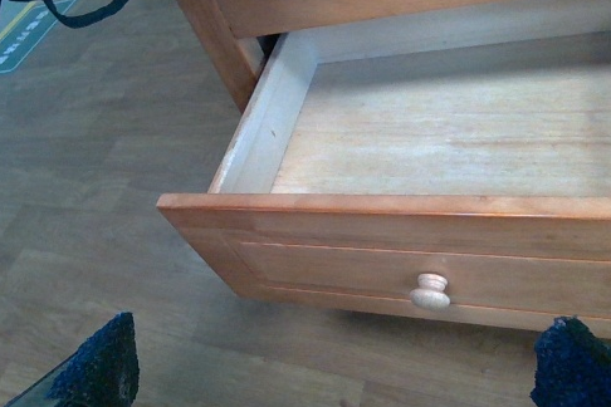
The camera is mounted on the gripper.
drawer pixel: x=428, y=214
